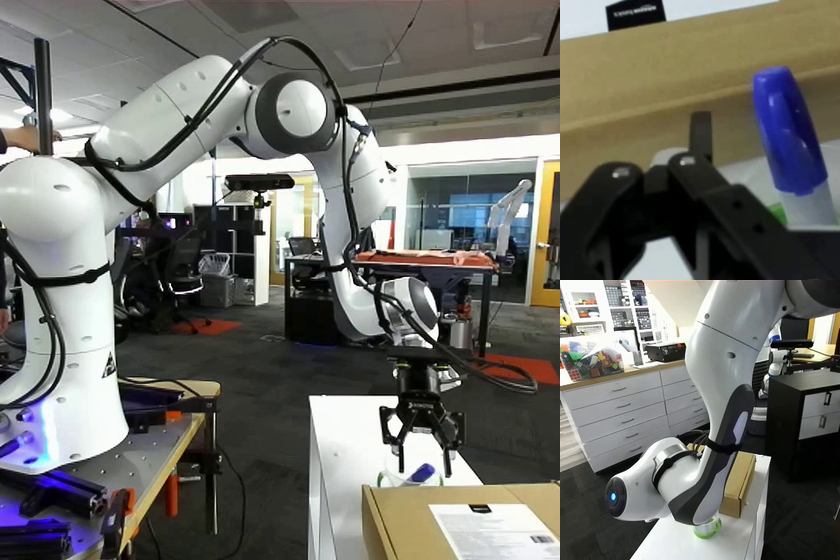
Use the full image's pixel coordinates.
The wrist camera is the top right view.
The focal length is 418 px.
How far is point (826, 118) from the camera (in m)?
0.21
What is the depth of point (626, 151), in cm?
18.9
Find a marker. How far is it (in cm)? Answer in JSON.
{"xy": [793, 137], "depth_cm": 15.2}
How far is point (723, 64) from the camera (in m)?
0.18
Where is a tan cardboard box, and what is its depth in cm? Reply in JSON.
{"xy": [631, 75], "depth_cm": 17.7}
